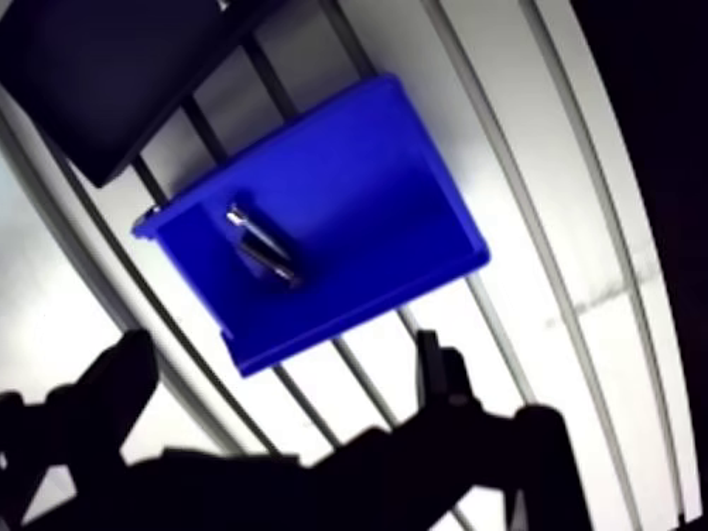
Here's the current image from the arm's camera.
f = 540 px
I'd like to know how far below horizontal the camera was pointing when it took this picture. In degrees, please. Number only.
66
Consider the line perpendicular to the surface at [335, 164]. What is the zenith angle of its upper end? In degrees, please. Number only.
2
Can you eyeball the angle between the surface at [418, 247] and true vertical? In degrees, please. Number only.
3
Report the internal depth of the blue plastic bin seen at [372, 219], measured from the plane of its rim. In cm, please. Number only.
7.2
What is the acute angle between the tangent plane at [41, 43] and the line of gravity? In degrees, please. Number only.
87
